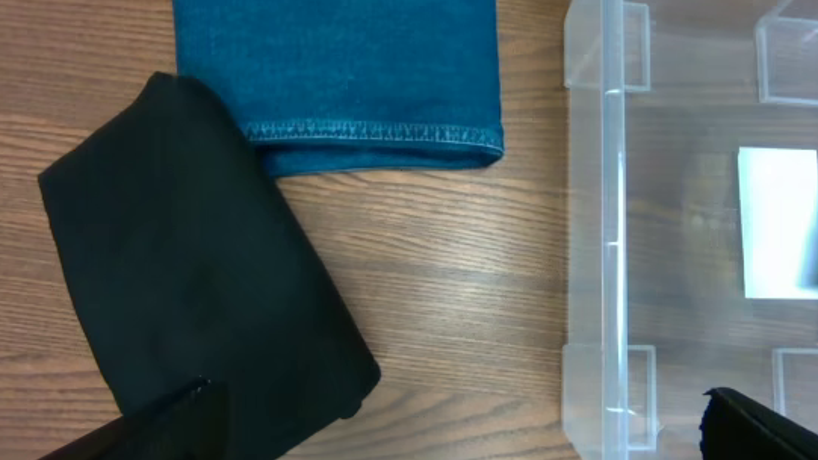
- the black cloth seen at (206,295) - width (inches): 5.7
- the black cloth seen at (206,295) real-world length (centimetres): 22.5
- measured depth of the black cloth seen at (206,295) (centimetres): 29.7
